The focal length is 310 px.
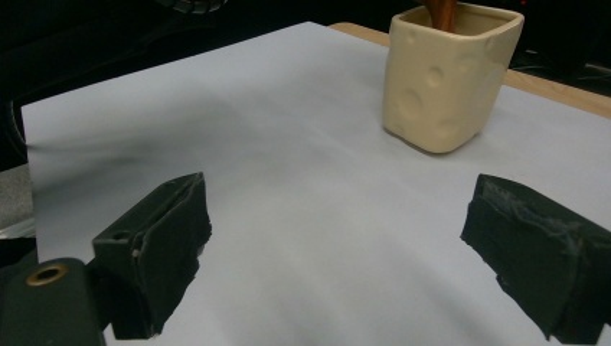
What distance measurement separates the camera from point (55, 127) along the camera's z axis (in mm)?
387

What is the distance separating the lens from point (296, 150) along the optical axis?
12.40 inches

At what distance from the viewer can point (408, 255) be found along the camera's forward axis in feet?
0.707

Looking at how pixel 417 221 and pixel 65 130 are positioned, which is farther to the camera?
pixel 65 130

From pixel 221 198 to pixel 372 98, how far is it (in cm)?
22.3

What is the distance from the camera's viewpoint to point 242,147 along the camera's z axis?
325 mm

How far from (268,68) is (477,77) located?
31.3cm

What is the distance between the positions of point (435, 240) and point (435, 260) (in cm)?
1.7

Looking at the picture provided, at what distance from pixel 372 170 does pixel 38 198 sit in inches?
12.24

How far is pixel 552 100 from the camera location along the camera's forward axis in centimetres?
35.4

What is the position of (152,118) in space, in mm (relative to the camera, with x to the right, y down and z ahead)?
(-189, -66, 385)

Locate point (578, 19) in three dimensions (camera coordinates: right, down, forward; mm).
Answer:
(1155, -647, 1318)

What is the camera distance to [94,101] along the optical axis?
43.4 cm

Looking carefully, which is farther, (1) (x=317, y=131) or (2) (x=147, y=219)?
(1) (x=317, y=131)

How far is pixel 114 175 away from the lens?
12.06 inches

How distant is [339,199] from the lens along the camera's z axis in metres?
0.261
